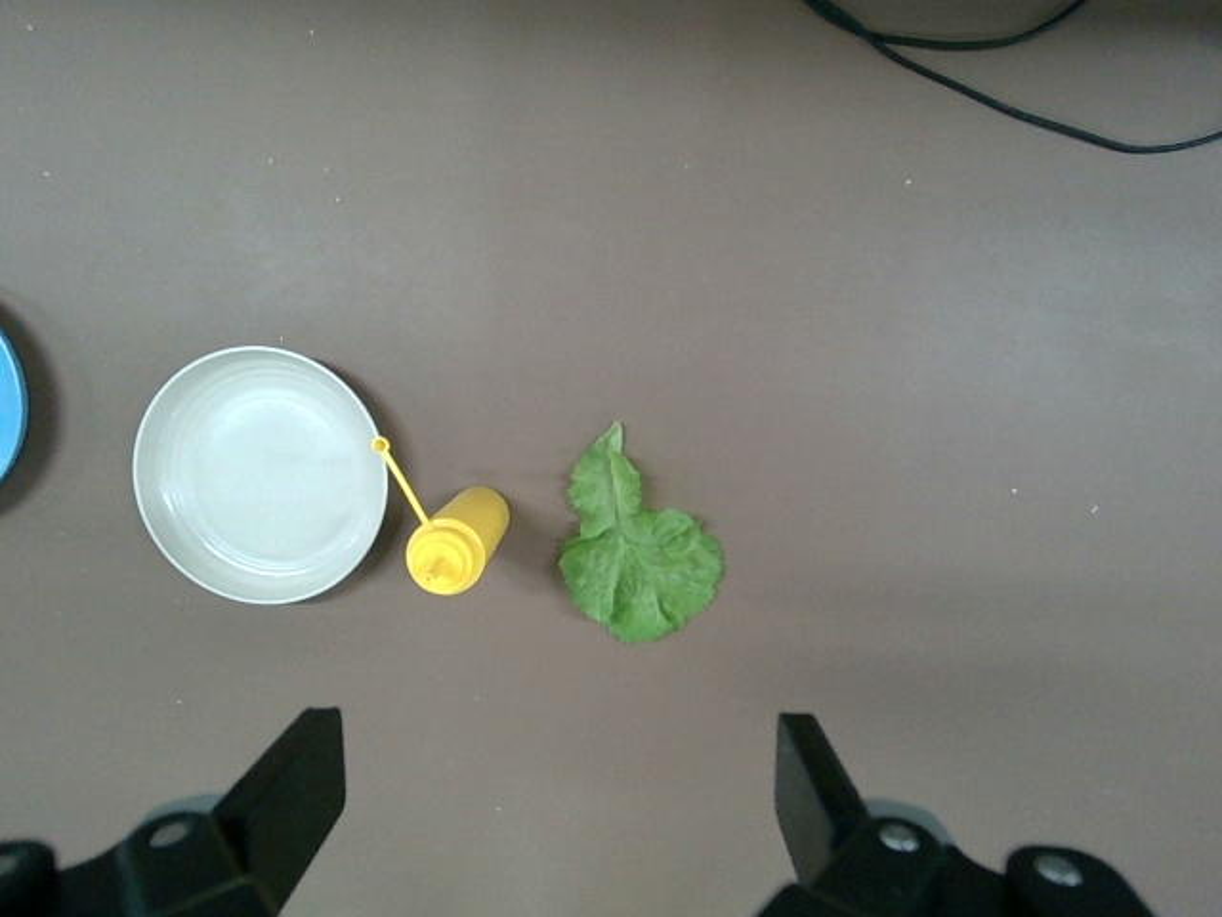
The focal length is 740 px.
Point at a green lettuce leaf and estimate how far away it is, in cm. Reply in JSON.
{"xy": [642, 556], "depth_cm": 56.4}
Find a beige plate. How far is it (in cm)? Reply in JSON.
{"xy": [260, 363], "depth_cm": 55.6}
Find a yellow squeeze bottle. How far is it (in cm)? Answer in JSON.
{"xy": [457, 541], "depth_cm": 42.8}
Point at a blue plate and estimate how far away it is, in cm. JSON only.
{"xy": [10, 402], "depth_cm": 56.3}
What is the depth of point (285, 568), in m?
0.576
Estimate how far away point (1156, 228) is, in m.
0.541
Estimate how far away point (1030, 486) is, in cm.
56.2
